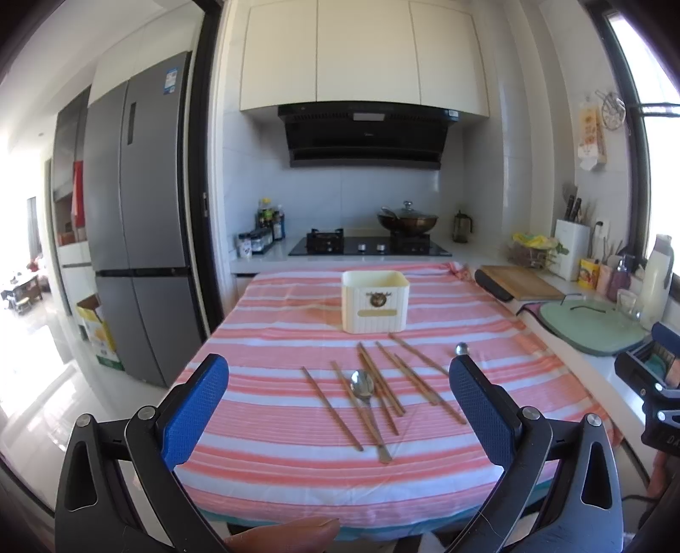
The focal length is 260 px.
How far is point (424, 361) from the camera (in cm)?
52.6
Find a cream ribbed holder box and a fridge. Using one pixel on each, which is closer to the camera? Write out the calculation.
Cream ribbed holder box: at (374, 296), depth: about 61.0 cm
Fridge: at (133, 187), depth: about 91.5 cm
Comparison: 61.0 < 91.5
Closer: cream ribbed holder box
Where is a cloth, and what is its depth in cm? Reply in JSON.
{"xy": [272, 457], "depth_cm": 30.7}
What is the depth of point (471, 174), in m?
1.33
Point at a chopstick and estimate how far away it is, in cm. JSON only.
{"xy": [319, 392], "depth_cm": 45.0}
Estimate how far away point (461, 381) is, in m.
0.09
